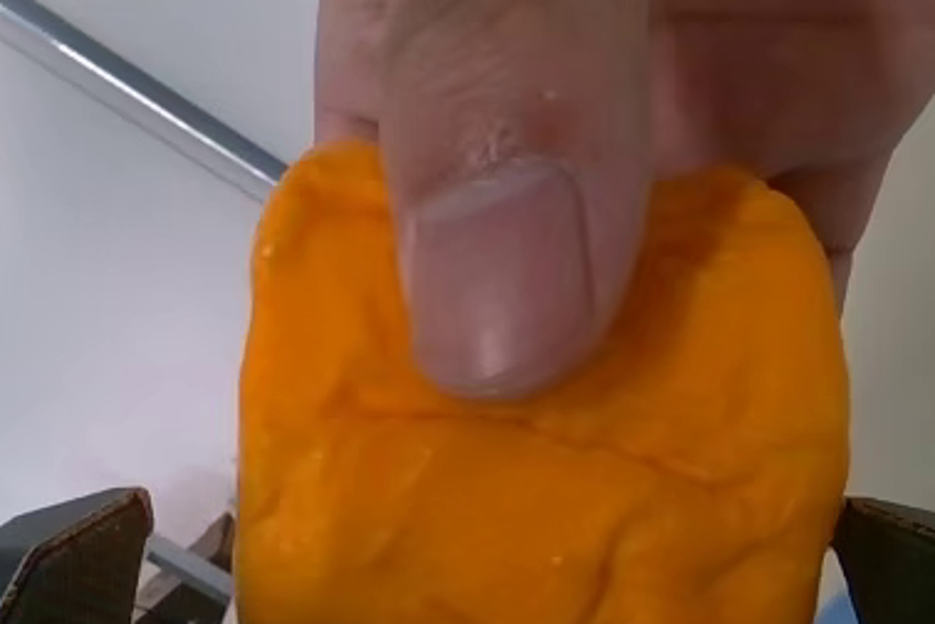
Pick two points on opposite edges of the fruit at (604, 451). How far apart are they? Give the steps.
Real span ≈ 5.7 cm
Endpoints: (240, 435), (846, 462)
Span in the image = √((846 − 240)² + (462 − 435)²) = 607 px
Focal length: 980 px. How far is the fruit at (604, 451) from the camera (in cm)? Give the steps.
Distance = focal length × real span / span in the image = 980 × 5.7 / 607 = 9.2 cm
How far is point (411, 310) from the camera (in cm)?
8.1
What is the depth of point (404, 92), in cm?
8.0
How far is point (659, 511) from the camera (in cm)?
9.1
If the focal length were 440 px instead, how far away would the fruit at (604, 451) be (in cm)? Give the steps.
Distance = focal length × real span / span in the image = 440 × 5.7 / 607 = 4.1 cm
